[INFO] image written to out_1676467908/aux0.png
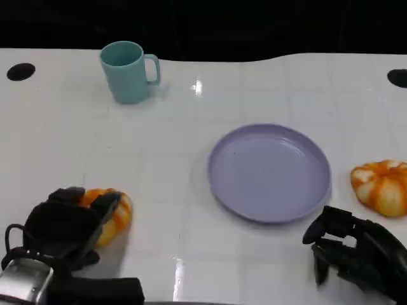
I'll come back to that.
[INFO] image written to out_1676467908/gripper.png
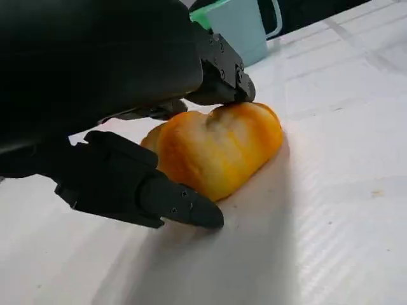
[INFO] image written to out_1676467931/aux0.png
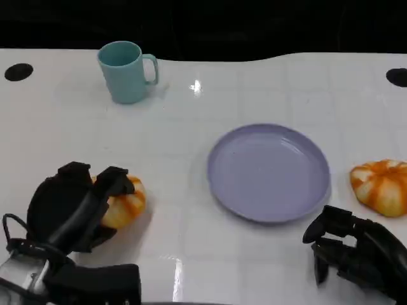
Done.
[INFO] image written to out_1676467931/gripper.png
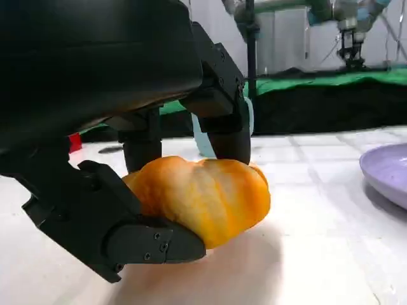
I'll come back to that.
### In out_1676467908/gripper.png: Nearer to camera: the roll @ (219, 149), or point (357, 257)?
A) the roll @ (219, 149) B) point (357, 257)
B) point (357, 257)

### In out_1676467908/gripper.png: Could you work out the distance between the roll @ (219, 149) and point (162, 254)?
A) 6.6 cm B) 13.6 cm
A) 6.6 cm

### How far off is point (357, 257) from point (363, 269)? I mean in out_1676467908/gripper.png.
0.5 cm

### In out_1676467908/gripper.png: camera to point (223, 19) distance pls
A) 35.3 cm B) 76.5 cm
A) 35.3 cm

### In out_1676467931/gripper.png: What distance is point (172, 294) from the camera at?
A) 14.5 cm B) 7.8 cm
A) 14.5 cm

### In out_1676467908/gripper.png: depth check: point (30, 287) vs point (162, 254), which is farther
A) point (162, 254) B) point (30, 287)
B) point (30, 287)

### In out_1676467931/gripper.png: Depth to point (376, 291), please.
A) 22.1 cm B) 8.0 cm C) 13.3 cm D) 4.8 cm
C) 13.3 cm

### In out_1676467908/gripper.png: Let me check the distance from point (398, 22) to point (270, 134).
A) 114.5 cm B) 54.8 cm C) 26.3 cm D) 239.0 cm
C) 26.3 cm

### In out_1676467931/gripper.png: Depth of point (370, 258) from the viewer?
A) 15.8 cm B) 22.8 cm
A) 15.8 cm

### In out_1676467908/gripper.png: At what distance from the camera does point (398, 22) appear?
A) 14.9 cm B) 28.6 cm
B) 28.6 cm

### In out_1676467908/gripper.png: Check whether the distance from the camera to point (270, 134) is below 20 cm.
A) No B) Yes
B) Yes

